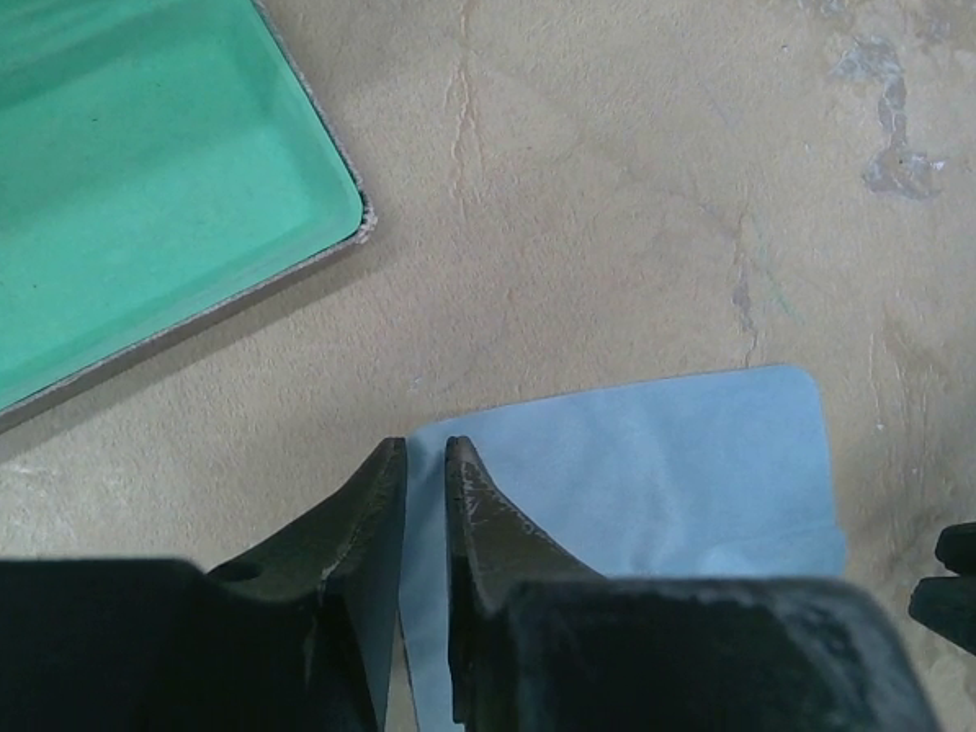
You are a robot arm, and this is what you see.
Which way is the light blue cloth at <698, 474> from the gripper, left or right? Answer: Right.
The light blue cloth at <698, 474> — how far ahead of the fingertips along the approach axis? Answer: 0.011 meters.
